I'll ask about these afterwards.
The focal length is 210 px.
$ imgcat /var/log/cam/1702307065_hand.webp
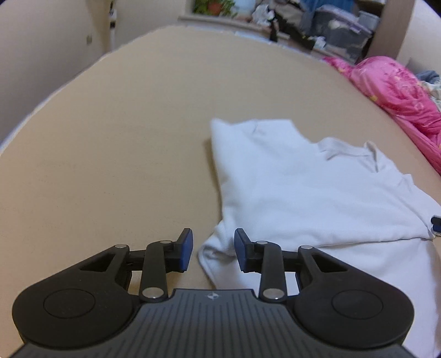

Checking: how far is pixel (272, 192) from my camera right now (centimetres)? 22.1 centimeters
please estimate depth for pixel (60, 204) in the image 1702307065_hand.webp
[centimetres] 18.7 centimeters
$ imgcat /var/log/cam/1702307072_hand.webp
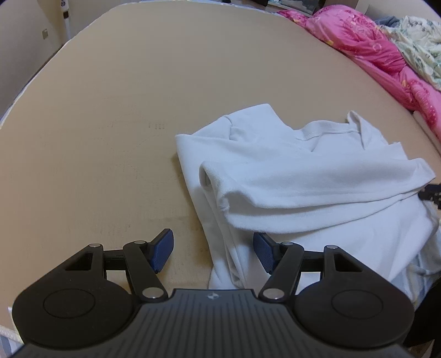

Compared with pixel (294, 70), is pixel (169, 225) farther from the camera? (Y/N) N
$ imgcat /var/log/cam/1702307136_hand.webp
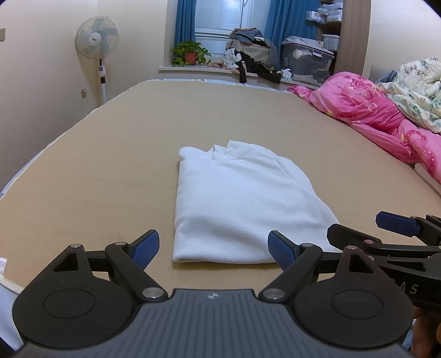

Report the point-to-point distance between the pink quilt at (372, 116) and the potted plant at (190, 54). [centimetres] 198.5 centimeters
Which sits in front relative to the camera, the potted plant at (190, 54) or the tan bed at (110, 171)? the tan bed
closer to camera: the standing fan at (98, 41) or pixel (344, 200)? pixel (344, 200)
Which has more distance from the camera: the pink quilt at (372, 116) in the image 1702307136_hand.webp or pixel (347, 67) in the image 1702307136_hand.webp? pixel (347, 67) in the image 1702307136_hand.webp
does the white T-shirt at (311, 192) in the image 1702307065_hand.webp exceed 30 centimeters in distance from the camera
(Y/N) N
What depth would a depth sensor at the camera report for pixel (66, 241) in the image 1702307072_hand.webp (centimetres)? 16.5 centimeters
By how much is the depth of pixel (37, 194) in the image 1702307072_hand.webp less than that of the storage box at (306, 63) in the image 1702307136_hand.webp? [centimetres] 161.2 centimeters
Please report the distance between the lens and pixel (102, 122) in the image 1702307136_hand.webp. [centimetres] 63.9 centimeters
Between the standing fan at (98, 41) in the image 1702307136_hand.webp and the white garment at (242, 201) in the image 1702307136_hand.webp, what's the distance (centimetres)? 197.8 centimeters
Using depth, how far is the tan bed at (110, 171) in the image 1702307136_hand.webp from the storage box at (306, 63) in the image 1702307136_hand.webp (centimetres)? 225.8 centimeters
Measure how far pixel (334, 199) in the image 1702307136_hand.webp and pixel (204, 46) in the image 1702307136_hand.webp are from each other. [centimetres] 260.8 centimeters
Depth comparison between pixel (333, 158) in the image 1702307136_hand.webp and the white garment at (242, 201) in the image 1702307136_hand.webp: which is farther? pixel (333, 158) in the image 1702307136_hand.webp
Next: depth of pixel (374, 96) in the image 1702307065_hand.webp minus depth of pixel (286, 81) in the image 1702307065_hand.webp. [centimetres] 23.0 centimeters
